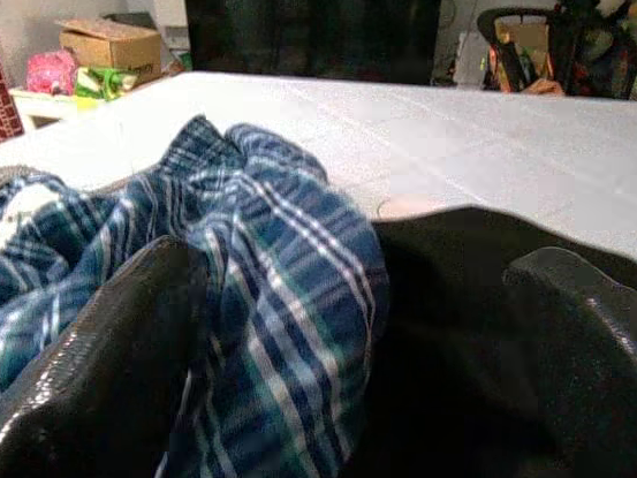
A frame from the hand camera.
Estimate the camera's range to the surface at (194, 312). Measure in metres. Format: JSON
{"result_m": 0.089}
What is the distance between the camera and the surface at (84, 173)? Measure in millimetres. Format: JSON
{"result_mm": 380}
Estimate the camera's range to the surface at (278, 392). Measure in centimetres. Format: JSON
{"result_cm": 9.0}
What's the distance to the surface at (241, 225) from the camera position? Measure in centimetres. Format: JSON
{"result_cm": 12.6}
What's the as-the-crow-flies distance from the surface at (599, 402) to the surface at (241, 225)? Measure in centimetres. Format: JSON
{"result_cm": 8.8}
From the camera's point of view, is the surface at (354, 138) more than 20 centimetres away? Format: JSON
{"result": true}
